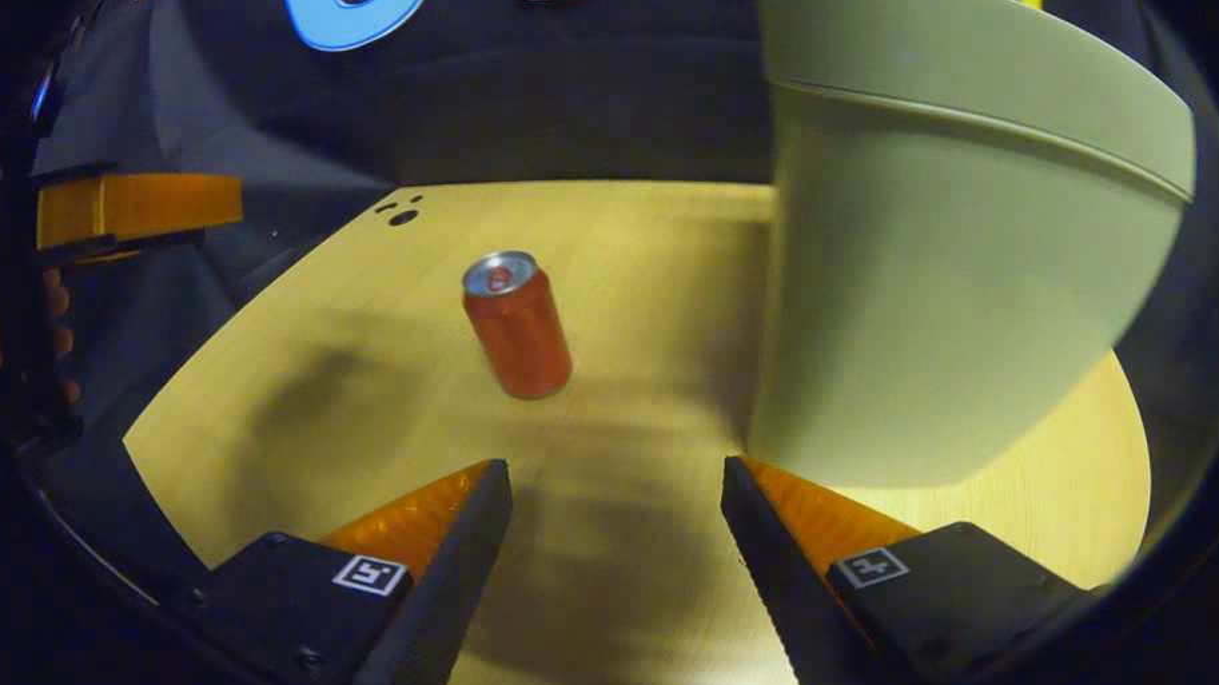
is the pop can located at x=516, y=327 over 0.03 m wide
Yes

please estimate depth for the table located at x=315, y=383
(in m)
~0.356 m

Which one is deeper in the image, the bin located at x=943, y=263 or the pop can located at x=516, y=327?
The pop can

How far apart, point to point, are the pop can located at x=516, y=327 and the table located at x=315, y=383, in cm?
~26.7 cm

